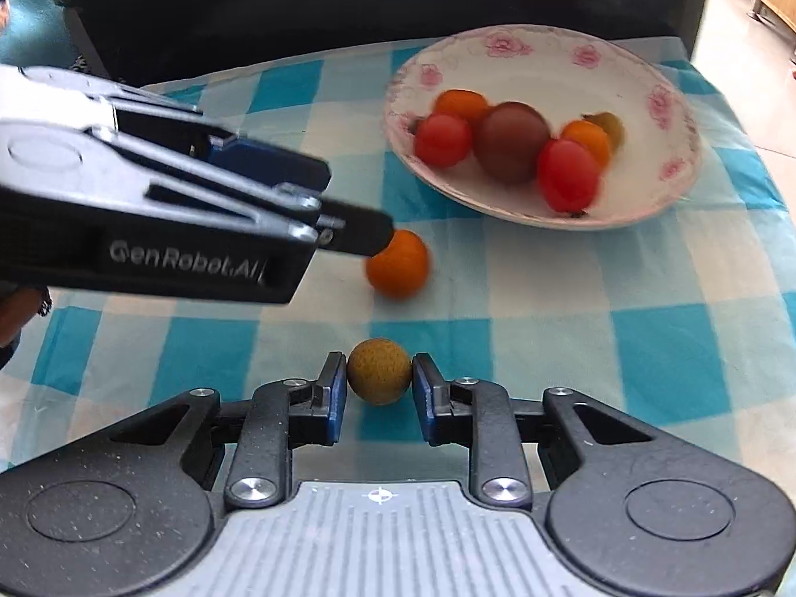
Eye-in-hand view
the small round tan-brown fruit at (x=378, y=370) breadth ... 2.2 cm
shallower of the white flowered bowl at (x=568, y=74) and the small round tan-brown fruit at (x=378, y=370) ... the small round tan-brown fruit
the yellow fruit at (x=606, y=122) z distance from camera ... 20.5 cm
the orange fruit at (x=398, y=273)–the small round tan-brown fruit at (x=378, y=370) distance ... 6.4 cm
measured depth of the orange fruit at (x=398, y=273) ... 18.9 cm
